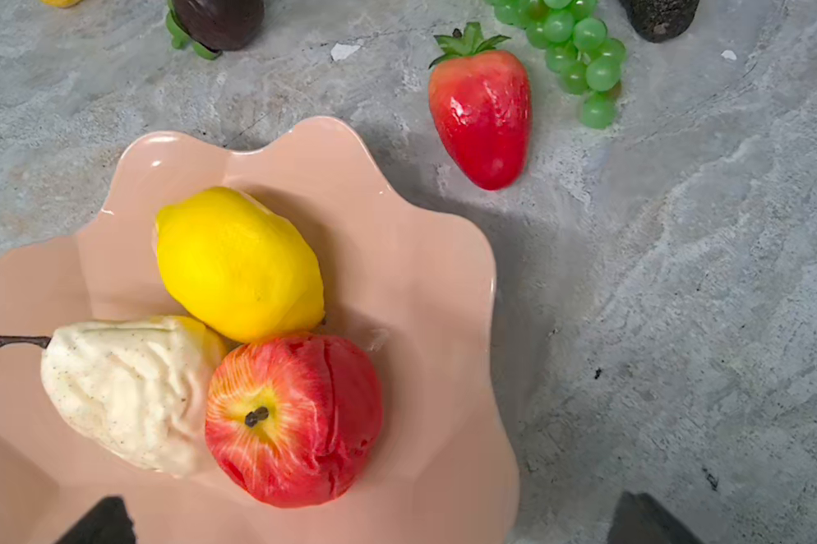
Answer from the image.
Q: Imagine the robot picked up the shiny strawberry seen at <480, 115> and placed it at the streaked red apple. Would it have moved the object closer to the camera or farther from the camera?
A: closer
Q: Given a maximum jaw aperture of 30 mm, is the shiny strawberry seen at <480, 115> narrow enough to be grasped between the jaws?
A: nope
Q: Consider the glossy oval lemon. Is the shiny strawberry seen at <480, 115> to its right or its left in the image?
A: right
